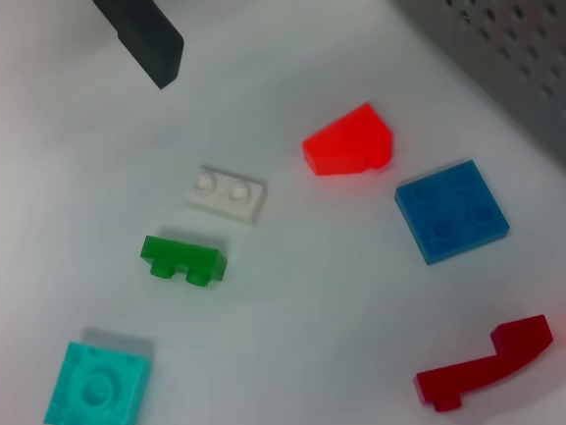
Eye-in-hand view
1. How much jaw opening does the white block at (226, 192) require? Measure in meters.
0.019 m
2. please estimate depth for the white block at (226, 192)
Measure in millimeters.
245 mm
